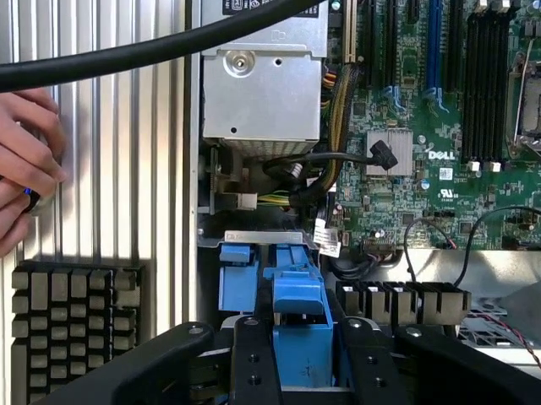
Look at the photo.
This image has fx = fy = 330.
**how far away is point (101, 18) from the camera in this shot
(in inches) Roughly is fine. Format: JSON**
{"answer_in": 13}

**Does the disk seen at (299, 290) or the slatted table seen at (111, 126) sit farther from the camera? Format: JSON**
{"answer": "slatted table"}

**How far is the green motherboard seen at (423, 110) away from point (248, 270) in inches? Roughly is fine. Format: JSON**
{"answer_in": 10}

**I want to know how far point (52, 388) is from the camera. (in inches) Roughly is fine. Format: JSON**
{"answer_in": 13}

